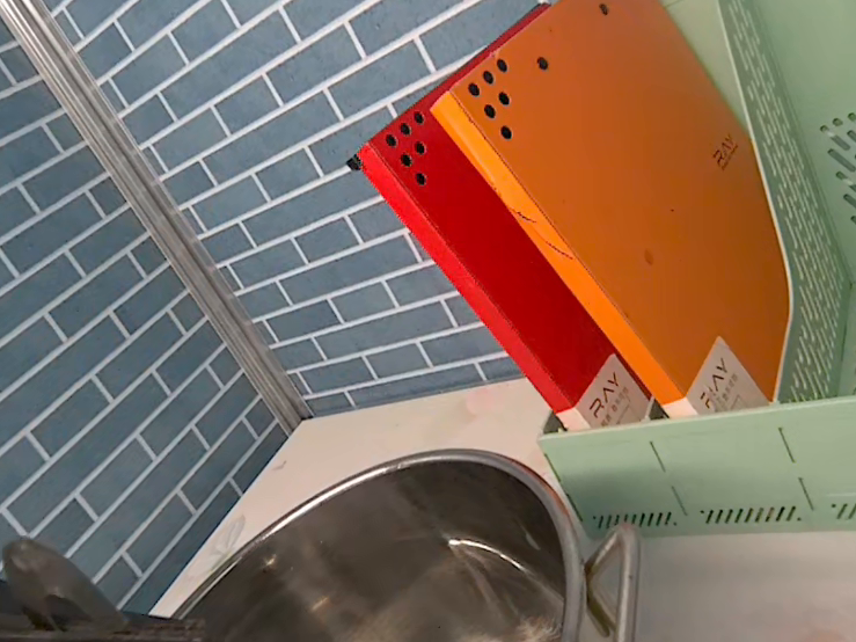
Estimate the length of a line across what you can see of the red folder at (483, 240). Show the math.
Real size ≈ 22.4 cm
Edges: (413, 106), (581, 427)
Apparent size = sqrt((581 - 413)^2 + (427 - 106)^2) = 362 px
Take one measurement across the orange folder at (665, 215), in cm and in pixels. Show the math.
Real size ≈ 26.5 cm
Edges: (526, 28), (778, 367)
Apparent size = sqrt((778 - 526)^2 + (367 - 28)^2) = 422 px
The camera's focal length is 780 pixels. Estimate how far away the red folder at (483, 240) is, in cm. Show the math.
Depth = focal length * real size / apparent size = 780 * 22.4 / 362 = 48.3 cm
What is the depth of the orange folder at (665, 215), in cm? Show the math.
Depth = focal length * real size / apparent size = 780 * 26.5 / 422 = 49.0 cm
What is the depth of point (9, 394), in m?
0.825
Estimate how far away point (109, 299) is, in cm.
92.4
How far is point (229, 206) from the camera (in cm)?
95.8
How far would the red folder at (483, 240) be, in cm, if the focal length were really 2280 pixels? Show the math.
Depth = focal length * real size / apparent size = 2280 * 22.4 / 362 = 141.1 cm
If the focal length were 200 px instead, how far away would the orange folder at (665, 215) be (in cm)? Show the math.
Depth = focal length * real size / apparent size = 200 * 26.5 / 422 = 12.6 cm
